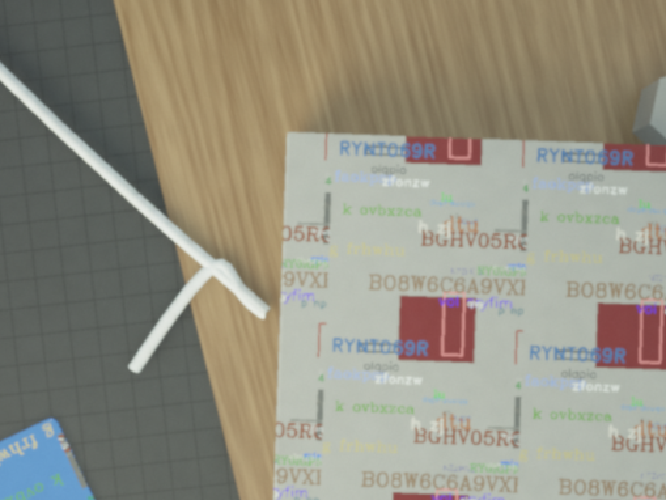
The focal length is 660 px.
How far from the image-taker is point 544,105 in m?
0.285

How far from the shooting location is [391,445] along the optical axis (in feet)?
0.835

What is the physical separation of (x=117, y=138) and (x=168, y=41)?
0.154ft

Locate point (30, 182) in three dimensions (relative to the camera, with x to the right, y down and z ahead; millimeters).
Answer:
(-131, -29, 291)

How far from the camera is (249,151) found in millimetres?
286

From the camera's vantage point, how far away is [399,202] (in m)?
0.258

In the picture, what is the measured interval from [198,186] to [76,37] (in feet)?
0.276

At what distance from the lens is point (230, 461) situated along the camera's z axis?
0.282m

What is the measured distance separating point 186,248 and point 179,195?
2.3cm

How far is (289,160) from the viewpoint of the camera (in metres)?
0.259

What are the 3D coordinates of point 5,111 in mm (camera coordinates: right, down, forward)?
(-142, -60, 292)

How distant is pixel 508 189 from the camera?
0.257 metres

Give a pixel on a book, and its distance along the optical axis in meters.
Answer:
(478, 360), 0.255 meters

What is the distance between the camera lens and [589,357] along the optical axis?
0.834 ft
